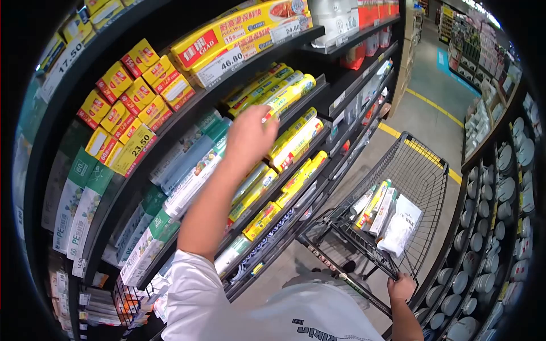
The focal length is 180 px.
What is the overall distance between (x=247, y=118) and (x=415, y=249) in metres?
0.85

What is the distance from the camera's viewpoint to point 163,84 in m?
0.20

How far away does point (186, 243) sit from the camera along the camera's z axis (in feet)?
0.92

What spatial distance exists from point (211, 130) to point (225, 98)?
0.483 feet

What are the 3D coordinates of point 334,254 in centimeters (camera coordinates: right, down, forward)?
(43.9, 60.8, 124.4)

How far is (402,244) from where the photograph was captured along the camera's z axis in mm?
661

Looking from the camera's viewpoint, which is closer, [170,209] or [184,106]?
[184,106]

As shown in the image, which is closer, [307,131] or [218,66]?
[218,66]

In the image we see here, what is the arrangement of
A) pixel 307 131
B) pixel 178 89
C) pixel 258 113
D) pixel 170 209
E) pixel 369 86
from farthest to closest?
pixel 369 86, pixel 307 131, pixel 170 209, pixel 258 113, pixel 178 89

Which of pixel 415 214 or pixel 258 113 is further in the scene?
pixel 415 214

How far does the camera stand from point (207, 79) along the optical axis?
237mm

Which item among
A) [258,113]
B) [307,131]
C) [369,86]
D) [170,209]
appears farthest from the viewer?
[369,86]

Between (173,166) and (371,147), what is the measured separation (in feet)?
5.63

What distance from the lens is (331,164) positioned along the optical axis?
112.5 cm

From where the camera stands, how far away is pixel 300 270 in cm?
127.1

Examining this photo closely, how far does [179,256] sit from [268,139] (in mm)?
273

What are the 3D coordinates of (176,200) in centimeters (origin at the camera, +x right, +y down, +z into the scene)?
(-23.3, 5.0, 34.8)

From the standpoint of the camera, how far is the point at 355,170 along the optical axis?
151.7 cm

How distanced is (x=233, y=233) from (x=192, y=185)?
0.29 meters

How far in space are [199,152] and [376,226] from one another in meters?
0.85

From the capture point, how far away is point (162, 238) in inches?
13.55

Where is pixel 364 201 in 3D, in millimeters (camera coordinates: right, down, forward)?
(477, 132, 892)

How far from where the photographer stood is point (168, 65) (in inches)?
7.30
